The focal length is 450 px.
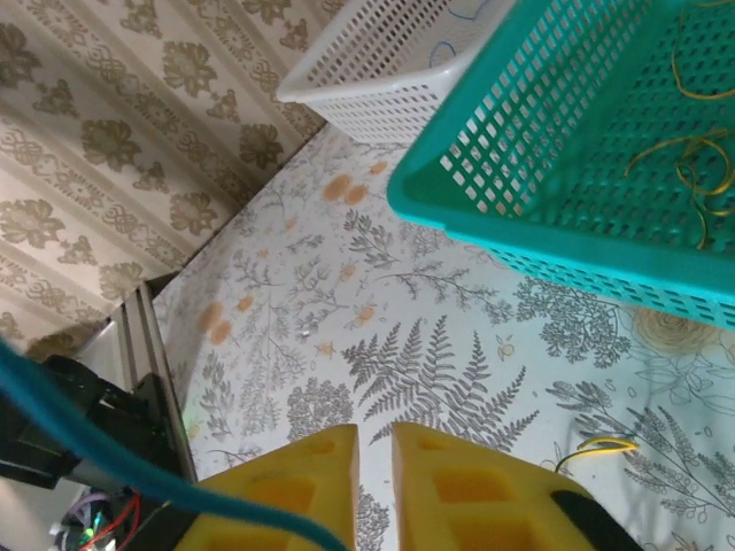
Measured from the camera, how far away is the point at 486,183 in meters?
0.295

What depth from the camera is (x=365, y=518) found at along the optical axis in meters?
0.268

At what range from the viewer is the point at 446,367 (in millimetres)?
298

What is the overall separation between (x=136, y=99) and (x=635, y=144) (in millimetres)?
561

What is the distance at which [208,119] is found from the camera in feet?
2.019

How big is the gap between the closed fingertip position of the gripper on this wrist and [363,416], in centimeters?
22.8

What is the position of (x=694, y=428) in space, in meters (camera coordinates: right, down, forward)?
(0.151, 0.072, 0.207)

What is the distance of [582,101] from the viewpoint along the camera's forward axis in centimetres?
33.9

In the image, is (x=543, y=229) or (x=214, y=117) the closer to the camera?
(x=543, y=229)

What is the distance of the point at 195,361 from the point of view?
1.528 ft

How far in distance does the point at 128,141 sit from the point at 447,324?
1.636 ft

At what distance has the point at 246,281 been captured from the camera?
19.65 inches

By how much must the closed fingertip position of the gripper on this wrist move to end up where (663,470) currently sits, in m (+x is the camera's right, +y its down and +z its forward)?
(0.134, 0.054, 0.111)

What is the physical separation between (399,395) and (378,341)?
5.1cm

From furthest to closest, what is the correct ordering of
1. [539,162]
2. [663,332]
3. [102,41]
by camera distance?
1. [102,41]
2. [539,162]
3. [663,332]

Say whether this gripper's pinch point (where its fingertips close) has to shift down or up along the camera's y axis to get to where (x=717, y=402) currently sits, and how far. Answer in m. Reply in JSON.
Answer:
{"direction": "down", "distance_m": 0.024}

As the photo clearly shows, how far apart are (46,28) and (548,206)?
566 millimetres

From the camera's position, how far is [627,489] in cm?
20.7

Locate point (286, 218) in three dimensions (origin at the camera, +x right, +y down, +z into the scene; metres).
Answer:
(-0.099, -0.067, 0.530)

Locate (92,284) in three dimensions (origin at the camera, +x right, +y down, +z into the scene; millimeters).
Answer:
(-394, 13, 629)

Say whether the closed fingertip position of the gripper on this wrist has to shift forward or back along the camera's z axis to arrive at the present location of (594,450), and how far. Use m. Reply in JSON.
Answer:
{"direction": "forward", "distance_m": 0.129}

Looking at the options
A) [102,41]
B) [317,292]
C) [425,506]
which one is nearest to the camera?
[425,506]

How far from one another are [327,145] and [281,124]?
0.420 feet

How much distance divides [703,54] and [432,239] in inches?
9.31

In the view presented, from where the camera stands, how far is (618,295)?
0.799 ft

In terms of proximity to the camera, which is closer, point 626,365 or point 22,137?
point 626,365

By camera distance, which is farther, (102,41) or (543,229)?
(102,41)
